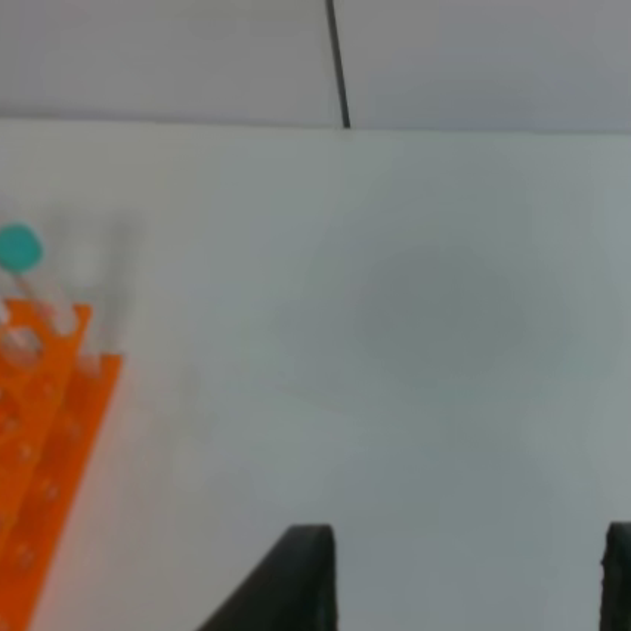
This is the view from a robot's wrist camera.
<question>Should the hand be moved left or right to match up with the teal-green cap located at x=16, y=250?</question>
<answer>Pretty sure it's left.</answer>
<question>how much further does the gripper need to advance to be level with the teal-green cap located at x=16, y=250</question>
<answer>27.4 centimetres ahead.</answer>
